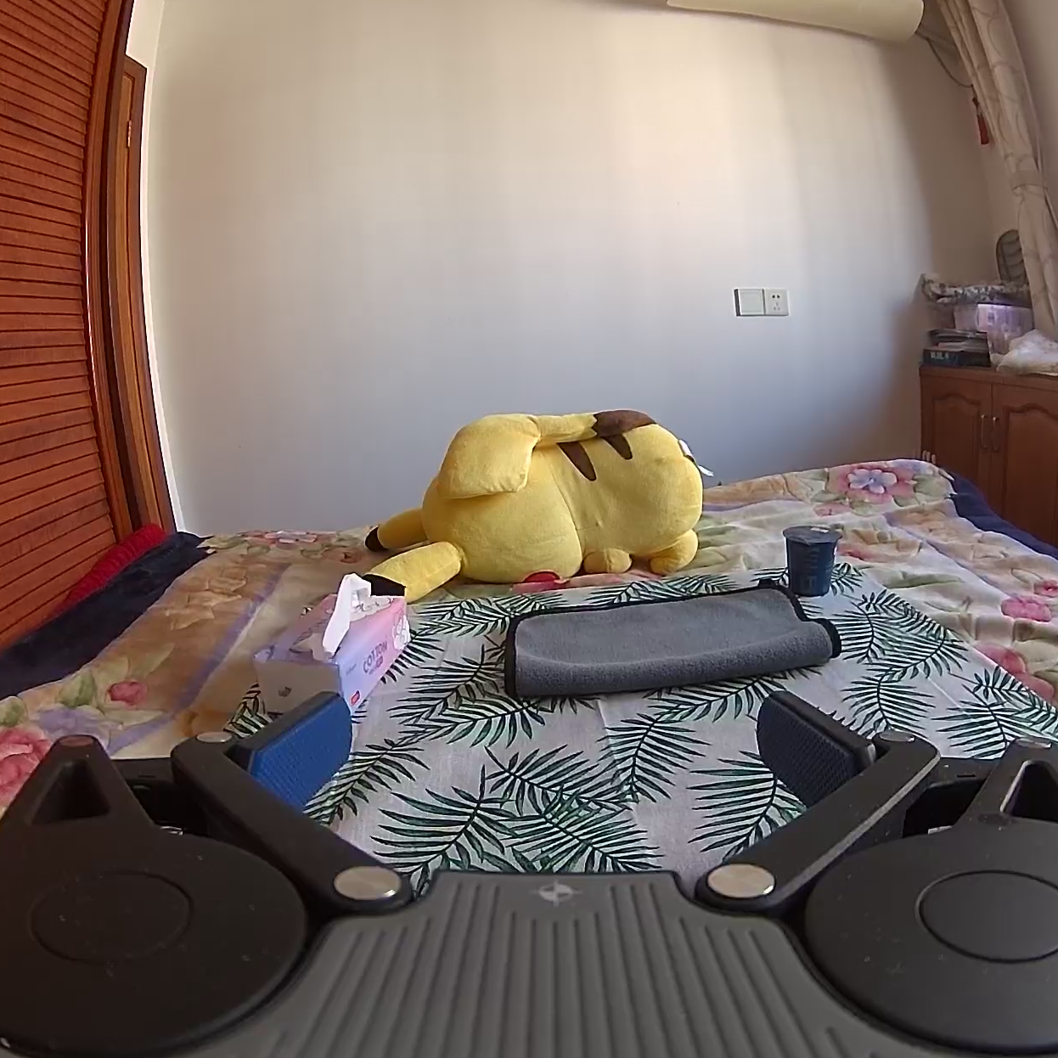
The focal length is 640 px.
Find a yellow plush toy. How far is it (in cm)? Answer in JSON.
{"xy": [562, 505], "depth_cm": 78.2}
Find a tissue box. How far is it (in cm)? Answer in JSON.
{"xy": [348, 646], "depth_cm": 47.0}
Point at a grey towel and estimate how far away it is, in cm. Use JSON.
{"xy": [666, 649], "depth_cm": 51.8}
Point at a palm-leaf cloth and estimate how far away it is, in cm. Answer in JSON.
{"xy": [554, 779], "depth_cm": 38.1}
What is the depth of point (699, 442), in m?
1.75
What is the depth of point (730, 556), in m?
0.82
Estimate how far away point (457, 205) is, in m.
1.52
